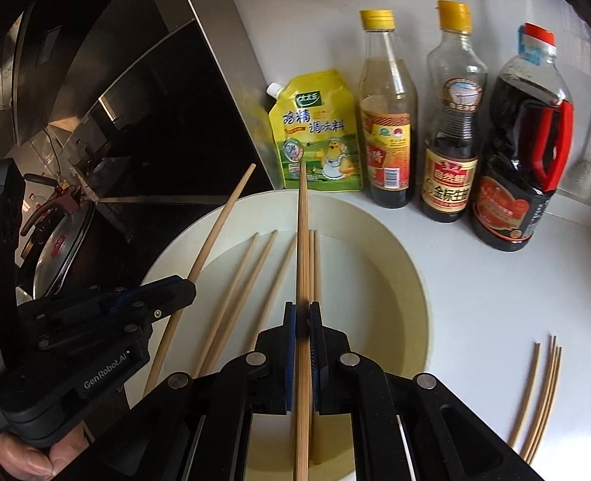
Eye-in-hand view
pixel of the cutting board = Can't see any cutting board.
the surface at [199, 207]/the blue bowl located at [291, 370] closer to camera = Not in the image.
